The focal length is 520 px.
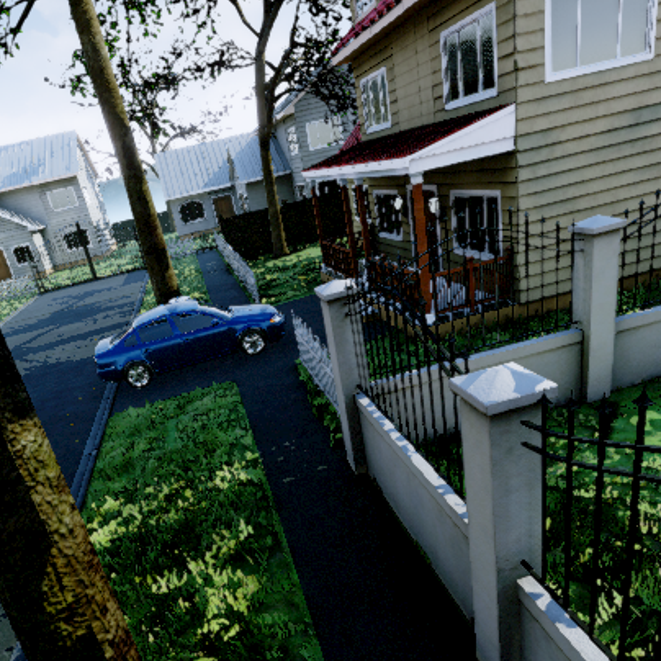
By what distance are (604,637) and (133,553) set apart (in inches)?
191

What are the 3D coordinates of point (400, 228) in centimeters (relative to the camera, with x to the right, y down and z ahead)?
(187, -280, 1609)

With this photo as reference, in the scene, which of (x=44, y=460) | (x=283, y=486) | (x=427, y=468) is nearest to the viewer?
(x=44, y=460)

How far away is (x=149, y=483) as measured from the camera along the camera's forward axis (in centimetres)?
726

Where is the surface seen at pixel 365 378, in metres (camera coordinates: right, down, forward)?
(0.37, 0.60, 6.10)

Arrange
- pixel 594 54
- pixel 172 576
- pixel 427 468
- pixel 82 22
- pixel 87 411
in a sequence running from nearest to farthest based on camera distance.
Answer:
pixel 427 468, pixel 172 576, pixel 594 54, pixel 87 411, pixel 82 22

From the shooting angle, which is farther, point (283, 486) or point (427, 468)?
point (283, 486)

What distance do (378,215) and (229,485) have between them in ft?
40.7

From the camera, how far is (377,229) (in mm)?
17792

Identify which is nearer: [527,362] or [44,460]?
[44,460]

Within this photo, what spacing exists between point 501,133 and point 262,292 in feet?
33.0

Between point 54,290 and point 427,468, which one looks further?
point 54,290

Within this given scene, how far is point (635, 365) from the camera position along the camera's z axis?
7.73 m

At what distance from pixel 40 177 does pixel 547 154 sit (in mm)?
37552

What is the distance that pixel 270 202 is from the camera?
23943 millimetres

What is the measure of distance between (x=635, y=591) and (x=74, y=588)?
4.38 m

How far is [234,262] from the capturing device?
72.6ft

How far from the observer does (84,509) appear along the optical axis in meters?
6.91

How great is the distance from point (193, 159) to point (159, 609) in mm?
41778

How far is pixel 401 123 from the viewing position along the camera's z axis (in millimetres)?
14432

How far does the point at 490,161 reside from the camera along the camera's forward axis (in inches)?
434

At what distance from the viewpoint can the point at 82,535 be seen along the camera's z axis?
2623 millimetres

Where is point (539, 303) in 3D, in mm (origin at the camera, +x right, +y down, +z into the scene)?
(4024, -415, 11132)
